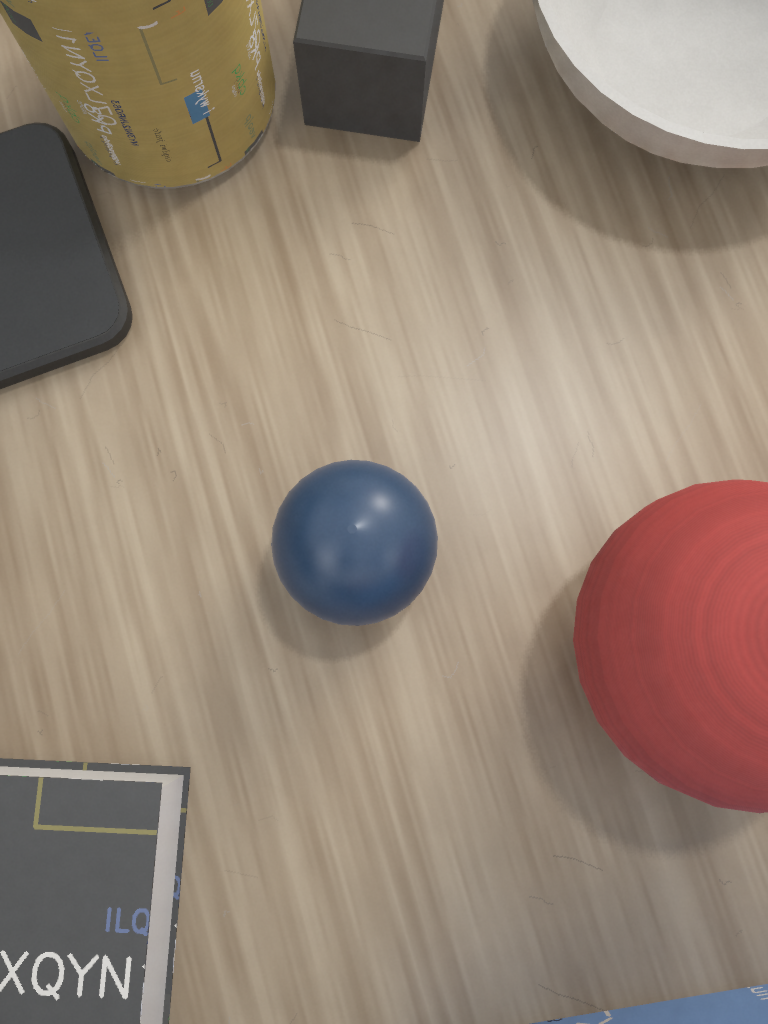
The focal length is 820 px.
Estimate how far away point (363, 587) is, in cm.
19.5
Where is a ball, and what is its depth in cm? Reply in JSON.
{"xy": [354, 542], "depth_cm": 19.2}
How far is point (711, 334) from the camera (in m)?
0.247
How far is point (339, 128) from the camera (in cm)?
25.7
